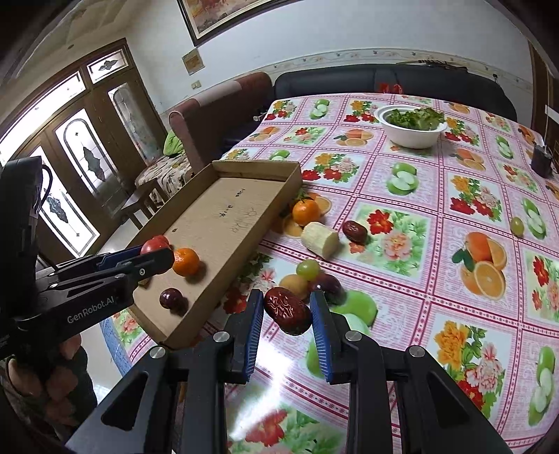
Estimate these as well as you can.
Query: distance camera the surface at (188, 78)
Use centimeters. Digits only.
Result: 186.8
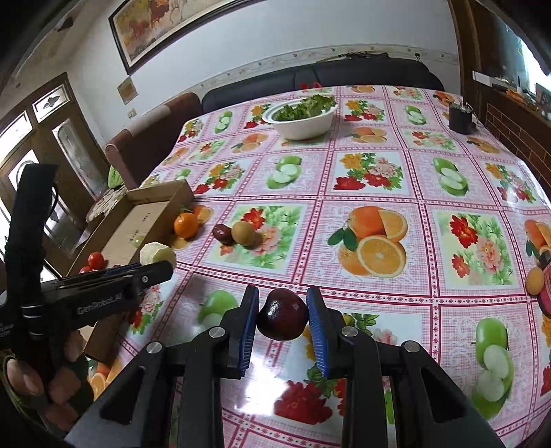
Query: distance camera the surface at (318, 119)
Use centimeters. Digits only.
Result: 31.7
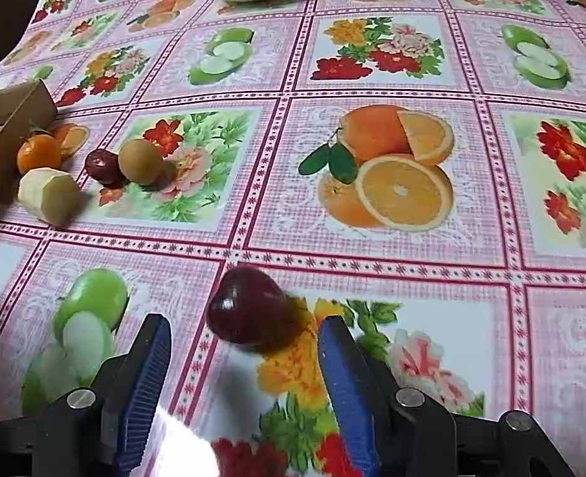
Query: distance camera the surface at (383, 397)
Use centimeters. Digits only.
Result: 8.2
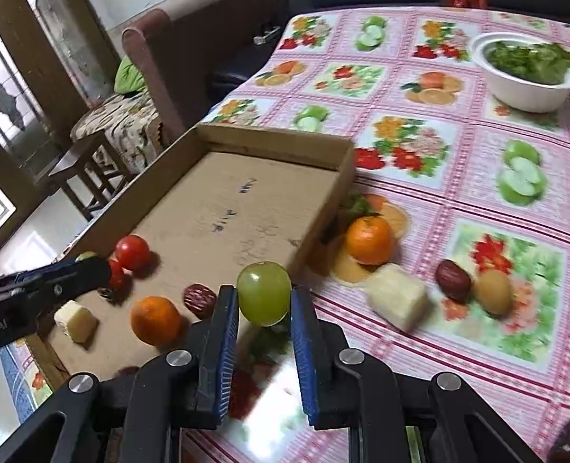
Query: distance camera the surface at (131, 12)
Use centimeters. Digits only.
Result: 222.5
